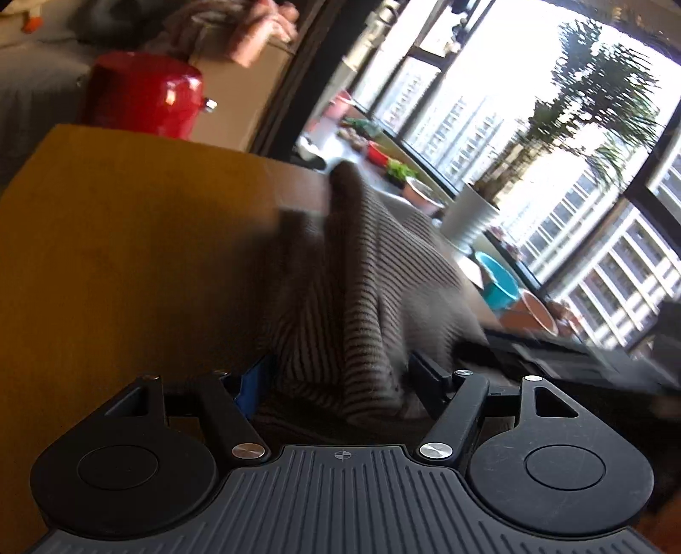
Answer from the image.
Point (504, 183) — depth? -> About 169 cm from the camera.
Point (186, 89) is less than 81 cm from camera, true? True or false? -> True
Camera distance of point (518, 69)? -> It's roughly 179 cm from the lens.
